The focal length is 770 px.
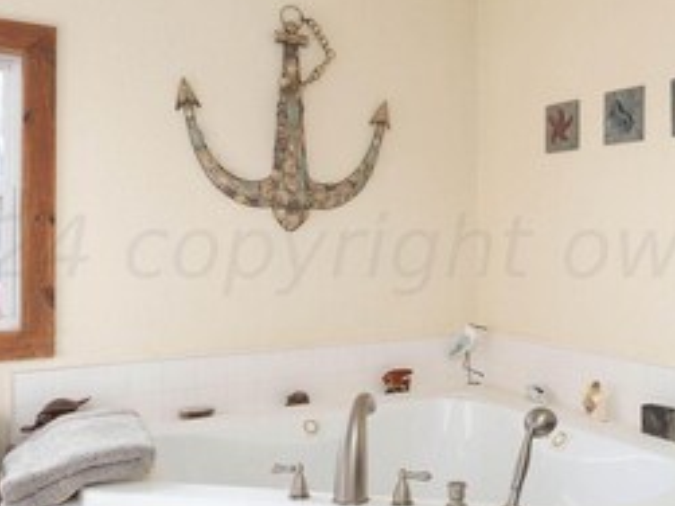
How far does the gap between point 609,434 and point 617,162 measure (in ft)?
3.42

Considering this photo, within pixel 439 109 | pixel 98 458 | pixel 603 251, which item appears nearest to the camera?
pixel 98 458

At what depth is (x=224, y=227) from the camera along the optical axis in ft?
10.6

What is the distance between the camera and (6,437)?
2.96 meters

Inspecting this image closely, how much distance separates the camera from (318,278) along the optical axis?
340cm

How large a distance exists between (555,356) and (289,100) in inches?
60.7

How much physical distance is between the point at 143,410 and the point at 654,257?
2011 mm

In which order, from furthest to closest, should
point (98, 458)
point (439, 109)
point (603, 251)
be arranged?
1. point (439, 109)
2. point (603, 251)
3. point (98, 458)

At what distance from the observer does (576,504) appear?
99.4 inches

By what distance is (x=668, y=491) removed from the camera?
215 cm

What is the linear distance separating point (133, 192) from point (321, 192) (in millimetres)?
740

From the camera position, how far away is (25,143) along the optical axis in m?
2.96

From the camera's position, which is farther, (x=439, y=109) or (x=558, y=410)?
(x=439, y=109)

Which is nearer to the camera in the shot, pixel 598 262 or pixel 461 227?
pixel 598 262

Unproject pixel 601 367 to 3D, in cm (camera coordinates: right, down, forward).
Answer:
(105, 45, 291)

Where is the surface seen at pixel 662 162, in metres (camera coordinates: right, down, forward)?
(1.20, -0.33, 2.66)

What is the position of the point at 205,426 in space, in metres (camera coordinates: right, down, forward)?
(-0.45, 0.63, 2.96)

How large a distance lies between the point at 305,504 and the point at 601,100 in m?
1.91

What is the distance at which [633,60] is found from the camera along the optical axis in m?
2.78

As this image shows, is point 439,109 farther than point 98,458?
Yes

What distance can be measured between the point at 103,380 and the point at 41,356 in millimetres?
222

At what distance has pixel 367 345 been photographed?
137 inches

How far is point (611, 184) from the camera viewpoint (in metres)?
2.90
